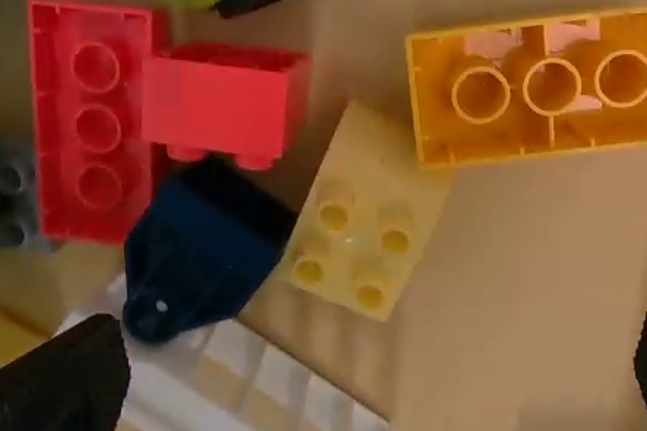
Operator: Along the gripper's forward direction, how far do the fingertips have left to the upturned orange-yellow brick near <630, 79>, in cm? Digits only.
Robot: 5.5
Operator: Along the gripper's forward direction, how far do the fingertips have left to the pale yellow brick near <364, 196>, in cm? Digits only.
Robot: 5.1
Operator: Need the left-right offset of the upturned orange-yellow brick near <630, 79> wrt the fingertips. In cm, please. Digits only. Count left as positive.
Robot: -5.8
